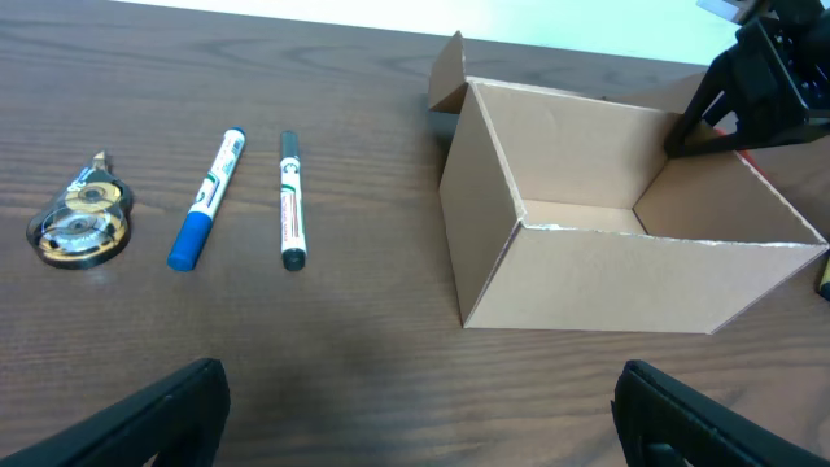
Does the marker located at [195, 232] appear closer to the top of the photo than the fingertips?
Yes.
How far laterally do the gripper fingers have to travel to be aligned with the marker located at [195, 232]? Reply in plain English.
To line the gripper up with the marker located at [195, 232], it needs to move 13.9 cm to the left.
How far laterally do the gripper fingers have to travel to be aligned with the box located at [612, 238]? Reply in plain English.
To line the gripper up with the box, it needs to move 10.0 cm to the right.
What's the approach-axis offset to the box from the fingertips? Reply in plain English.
Looking down the gripper's axis, the fingertips are behind the box by 12.1 cm.
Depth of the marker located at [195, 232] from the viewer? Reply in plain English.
The range from the camera to the marker located at [195, 232] is 26.2 cm.
